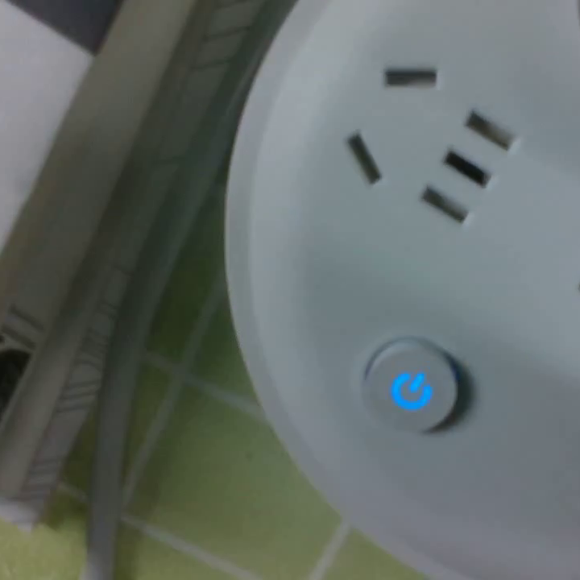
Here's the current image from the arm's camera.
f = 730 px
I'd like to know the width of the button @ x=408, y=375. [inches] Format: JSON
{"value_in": 0.6}
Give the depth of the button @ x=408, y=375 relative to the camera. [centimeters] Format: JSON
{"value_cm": 11.9}
